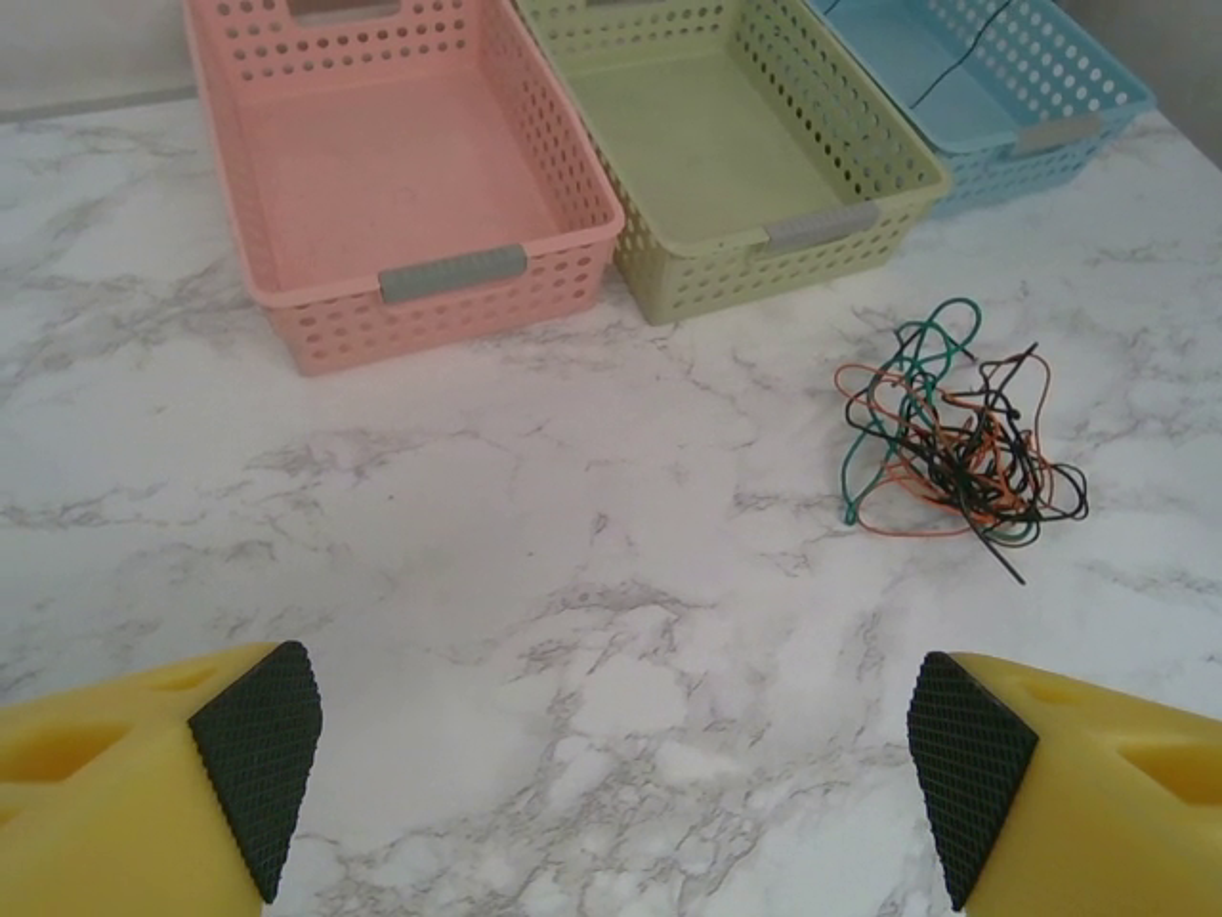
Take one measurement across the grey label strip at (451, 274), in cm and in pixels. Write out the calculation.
Real size ≈ 7.8 cm
Endpoints: (383, 288), (525, 259)
Size in pixels = √((525 − 383)² + (288 − 259)²) = 145 px
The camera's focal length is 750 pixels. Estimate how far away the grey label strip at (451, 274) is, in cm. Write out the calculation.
Depth = focal length × real size / size in pixels = 750 × 7.8 / 145 = 40.3 cm
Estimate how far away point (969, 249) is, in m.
0.566
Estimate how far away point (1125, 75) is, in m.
0.557
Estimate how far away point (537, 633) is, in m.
0.392
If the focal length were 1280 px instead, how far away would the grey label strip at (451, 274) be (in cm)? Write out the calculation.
Depth = focal length × real size / size in pixels = 1280 × 7.8 / 145 = 68.9 cm
